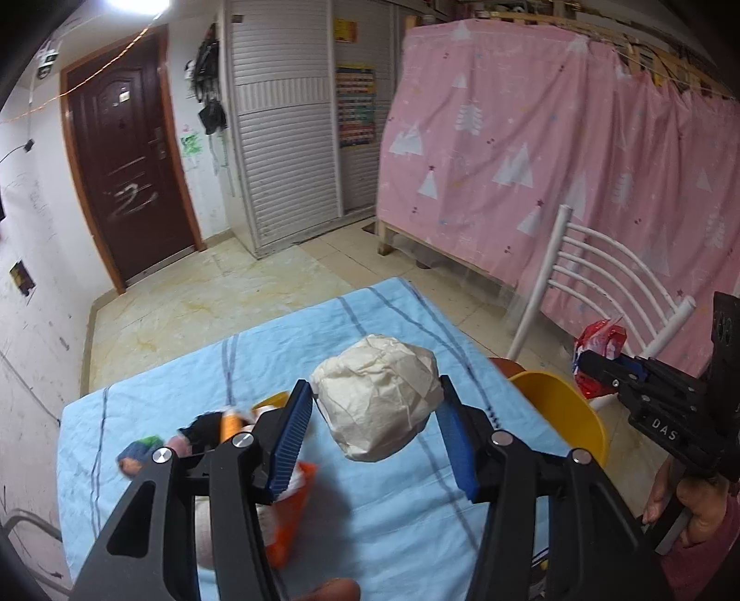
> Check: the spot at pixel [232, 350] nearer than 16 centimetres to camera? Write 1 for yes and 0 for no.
0
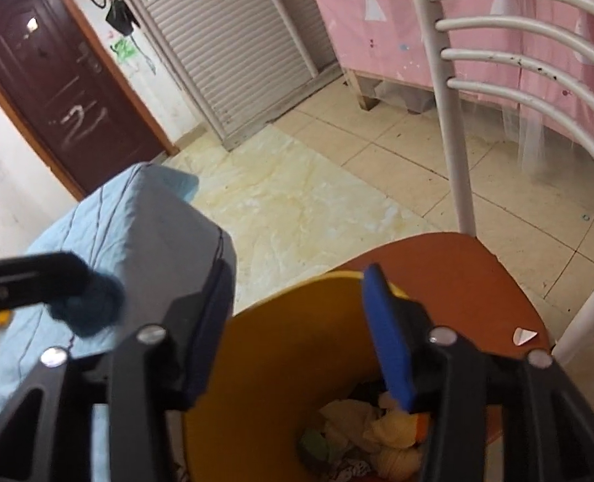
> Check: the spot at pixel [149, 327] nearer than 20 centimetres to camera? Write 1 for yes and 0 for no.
1
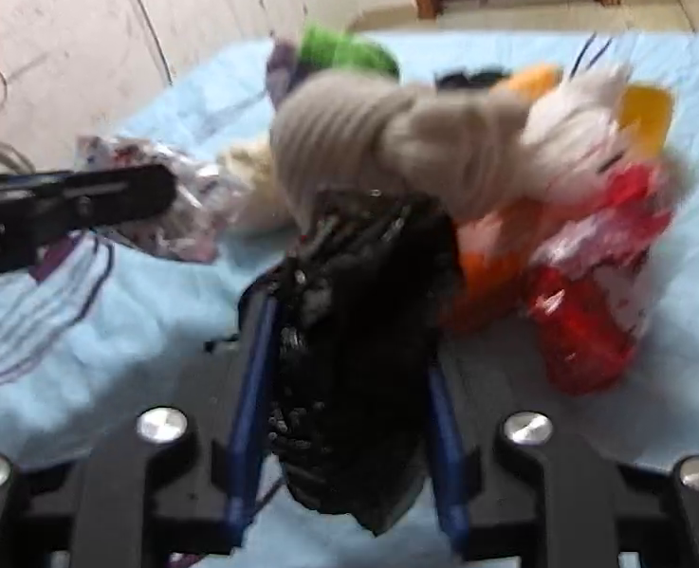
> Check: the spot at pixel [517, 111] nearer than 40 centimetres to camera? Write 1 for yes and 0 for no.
1
